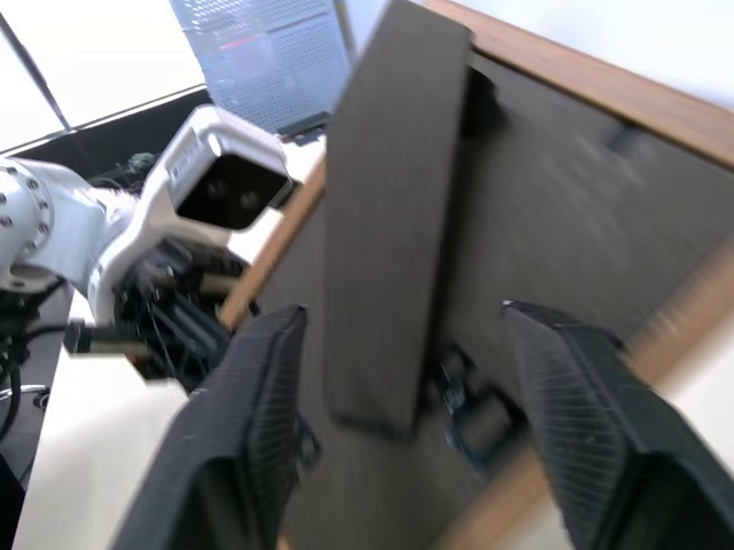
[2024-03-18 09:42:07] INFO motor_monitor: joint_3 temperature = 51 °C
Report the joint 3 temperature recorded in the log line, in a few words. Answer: 51 °C
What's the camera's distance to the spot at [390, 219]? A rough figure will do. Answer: About 133 millimeters.
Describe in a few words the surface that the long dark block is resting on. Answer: A dark board with wooden edging
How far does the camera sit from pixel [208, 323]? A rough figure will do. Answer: Looks like 179 millimeters.
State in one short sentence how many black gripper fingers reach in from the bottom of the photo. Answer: There are two black gripper fingers.
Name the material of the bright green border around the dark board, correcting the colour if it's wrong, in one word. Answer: Brown
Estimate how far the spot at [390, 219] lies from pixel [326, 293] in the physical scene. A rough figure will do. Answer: ~34 millimeters
